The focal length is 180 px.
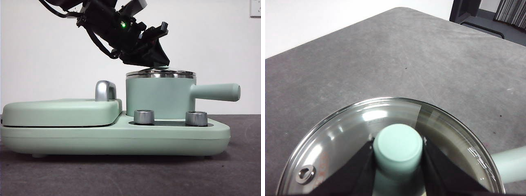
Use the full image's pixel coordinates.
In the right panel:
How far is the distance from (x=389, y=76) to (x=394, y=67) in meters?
0.04

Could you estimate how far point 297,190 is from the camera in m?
0.13

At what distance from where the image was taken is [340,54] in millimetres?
500

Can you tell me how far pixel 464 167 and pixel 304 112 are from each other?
12.10 inches

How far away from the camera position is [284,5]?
1.476 feet

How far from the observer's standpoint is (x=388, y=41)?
575mm

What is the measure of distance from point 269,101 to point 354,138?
29.6 centimetres

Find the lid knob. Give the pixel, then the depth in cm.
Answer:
(398, 147), 10.6 cm

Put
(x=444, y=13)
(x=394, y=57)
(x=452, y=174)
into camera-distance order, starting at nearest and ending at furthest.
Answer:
(x=452, y=174) → (x=394, y=57) → (x=444, y=13)

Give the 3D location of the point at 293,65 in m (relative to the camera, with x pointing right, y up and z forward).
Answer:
(-0.257, 0.080, 0.455)

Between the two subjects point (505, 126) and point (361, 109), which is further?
point (505, 126)

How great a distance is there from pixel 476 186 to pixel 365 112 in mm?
125

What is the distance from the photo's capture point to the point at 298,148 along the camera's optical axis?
0.14 metres

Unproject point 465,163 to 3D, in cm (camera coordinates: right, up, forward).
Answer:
(5.8, -5.7, 16.2)

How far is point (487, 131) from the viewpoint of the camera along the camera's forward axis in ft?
1.16

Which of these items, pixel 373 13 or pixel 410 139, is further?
pixel 373 13

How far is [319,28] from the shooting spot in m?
0.55

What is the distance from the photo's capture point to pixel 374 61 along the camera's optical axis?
49.0cm
